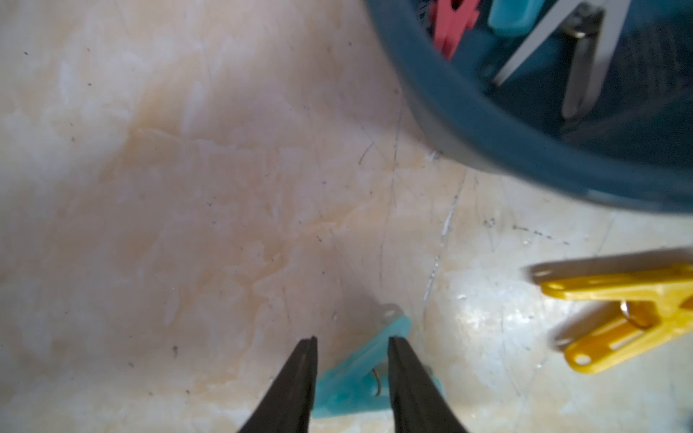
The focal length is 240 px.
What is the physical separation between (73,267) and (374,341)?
17.4 cm

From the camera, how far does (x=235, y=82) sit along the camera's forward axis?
0.379 feet

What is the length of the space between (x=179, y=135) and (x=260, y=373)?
4.69 inches

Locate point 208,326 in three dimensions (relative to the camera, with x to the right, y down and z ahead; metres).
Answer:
(-0.073, 0.054, 0.125)

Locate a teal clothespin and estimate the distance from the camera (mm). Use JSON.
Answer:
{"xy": [352, 383], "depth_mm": 110}

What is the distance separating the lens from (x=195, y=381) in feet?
0.421

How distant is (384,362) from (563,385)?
2.79 inches

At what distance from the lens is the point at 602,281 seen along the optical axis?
86mm

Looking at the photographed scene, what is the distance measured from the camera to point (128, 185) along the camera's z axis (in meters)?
0.130

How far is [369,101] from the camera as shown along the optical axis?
10.4 centimetres

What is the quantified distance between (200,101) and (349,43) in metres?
0.076

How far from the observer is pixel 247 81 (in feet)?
0.375

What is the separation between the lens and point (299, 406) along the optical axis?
7.6cm

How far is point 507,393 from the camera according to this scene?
10.1 cm

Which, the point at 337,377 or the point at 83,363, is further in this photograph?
the point at 83,363

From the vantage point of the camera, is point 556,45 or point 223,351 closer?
point 556,45

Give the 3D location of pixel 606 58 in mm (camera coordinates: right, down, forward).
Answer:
(81, -46, 77)
